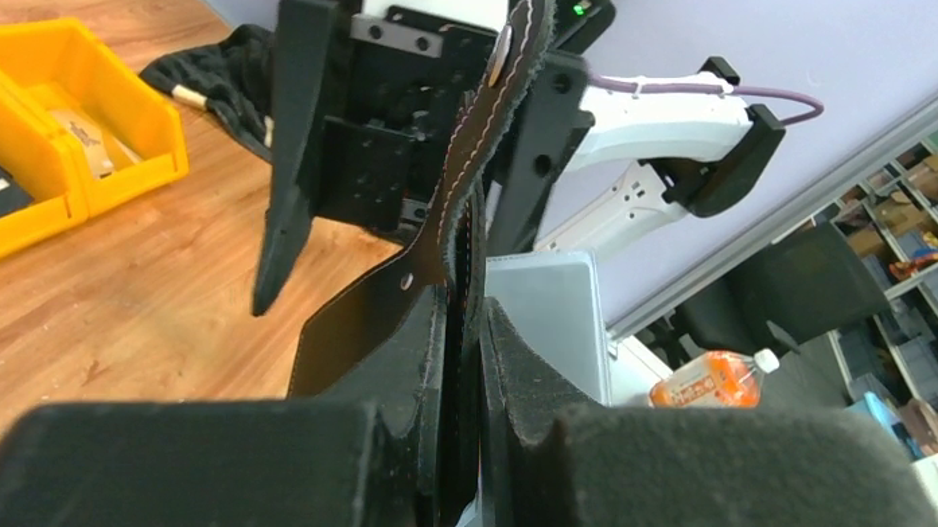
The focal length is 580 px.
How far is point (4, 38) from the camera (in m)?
0.514
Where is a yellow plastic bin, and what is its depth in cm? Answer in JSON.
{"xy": [57, 67], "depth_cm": 58.7}
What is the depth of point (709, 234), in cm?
88.2
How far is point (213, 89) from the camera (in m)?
0.727
